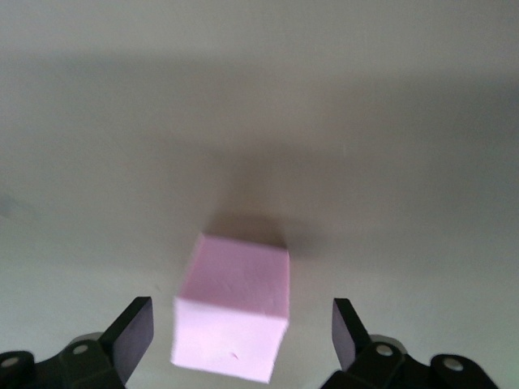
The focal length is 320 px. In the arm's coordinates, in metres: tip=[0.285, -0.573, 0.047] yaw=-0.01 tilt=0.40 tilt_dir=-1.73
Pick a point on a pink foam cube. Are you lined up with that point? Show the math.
Pink foam cube: at (235, 315)
Spot straight below the gripper: (243, 311)
Error right in the picture ~ -0.003 m
Error up in the picture ~ 0.000 m
Picture right, in the arm's axes = (cos(yaw), sin(yaw)) = (cos(-0.01), sin(-0.01)) = (1.000, -0.010)
Picture up, in the arm's axes = (-sin(yaw), cos(yaw)) = (0.010, 1.000)
Move = error right * picture right + error up * picture up = -0.003 * (1.000, -0.010) + 0.000 * (0.010, 1.000) = (-0.003, 0.000) m
Goal = tip + move = (0.285, -0.573) + (-0.003, 0.000) = (0.282, -0.573) m
Length of the move = sqrt((-0.003)**2 + 0.000**2) = 0.003 m
Lined up (within 0.02 m)? 0.003 < 0.02, so yes
